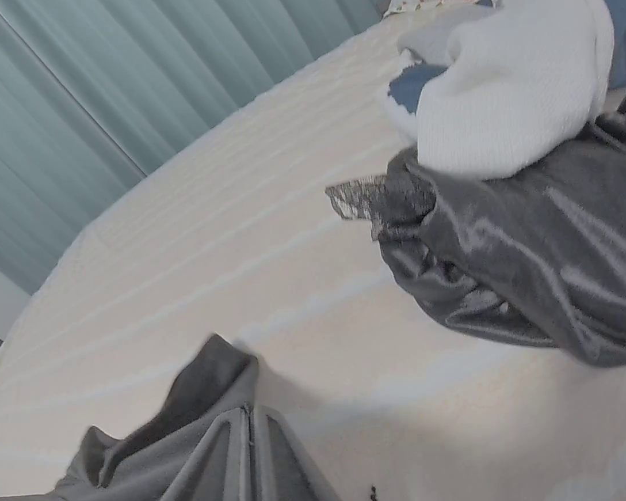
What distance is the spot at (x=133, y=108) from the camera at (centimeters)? 115.0cm, roughly.
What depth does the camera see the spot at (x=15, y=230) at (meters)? 1.364m.
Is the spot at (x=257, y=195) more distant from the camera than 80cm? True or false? False.
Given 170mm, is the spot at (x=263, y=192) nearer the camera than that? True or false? False.
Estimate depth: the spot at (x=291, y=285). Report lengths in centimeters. About 22.9cm.
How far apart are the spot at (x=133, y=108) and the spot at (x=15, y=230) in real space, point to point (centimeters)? Just about 129.1cm.
